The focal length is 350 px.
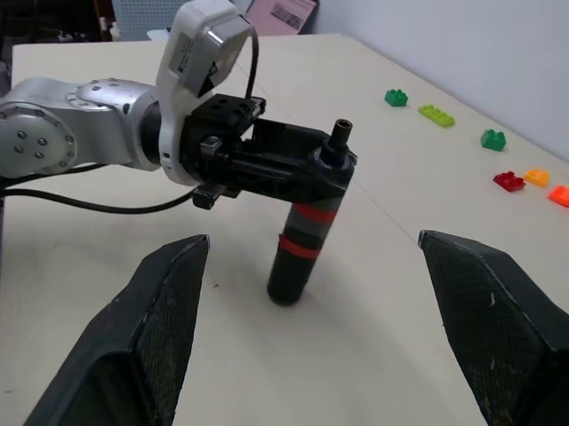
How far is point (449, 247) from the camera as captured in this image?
85mm

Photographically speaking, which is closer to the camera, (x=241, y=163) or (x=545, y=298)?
(x=545, y=298)

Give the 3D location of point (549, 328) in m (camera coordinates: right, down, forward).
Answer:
(0.045, 0.019, 0.058)

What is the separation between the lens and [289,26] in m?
1.043

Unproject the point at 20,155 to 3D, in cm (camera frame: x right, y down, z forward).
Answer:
(-17.4, -3.9, 23.2)

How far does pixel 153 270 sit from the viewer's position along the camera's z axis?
75mm

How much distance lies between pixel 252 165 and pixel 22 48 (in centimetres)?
66.9

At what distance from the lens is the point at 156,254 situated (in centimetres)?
8.2

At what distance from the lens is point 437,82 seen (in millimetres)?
753

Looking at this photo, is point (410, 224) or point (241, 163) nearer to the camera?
point (241, 163)

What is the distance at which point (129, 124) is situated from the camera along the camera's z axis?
0.749 ft

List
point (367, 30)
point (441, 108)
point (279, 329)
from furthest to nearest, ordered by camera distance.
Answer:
point (367, 30) > point (441, 108) > point (279, 329)

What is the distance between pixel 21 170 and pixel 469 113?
726 millimetres

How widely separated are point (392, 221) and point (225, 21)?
305 mm

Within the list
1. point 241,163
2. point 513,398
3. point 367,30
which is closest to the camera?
point 513,398

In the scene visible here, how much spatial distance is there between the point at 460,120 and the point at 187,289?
70.3 centimetres

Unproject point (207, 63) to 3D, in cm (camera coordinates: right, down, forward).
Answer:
(-3.8, -7.8, 18.1)

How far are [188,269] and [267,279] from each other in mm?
244

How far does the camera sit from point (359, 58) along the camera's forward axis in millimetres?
823

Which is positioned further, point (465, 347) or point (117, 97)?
point (117, 97)

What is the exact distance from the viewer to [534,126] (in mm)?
614

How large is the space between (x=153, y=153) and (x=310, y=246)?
0.415 ft

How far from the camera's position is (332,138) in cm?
20.5
